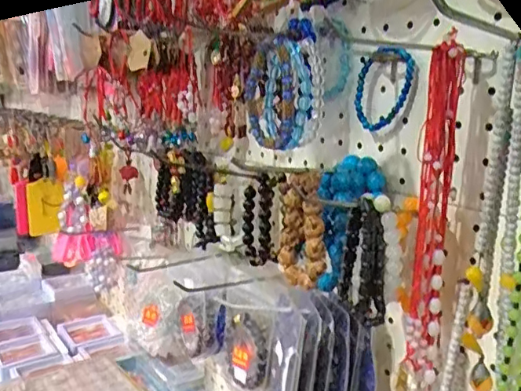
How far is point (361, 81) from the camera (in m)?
0.449
